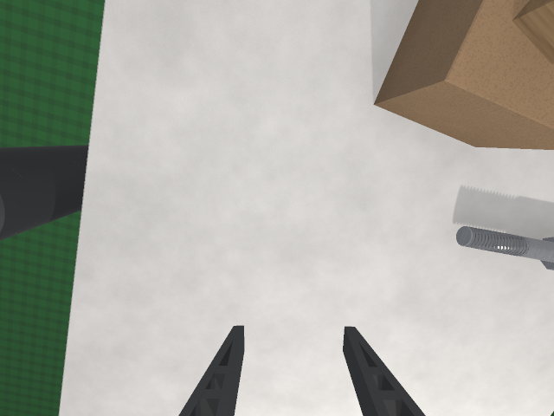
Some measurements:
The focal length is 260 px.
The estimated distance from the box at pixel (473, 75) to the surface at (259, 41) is 16 cm.
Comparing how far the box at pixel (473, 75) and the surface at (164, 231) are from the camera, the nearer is the box at pixel (473, 75).
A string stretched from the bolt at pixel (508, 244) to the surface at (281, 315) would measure 23 cm.
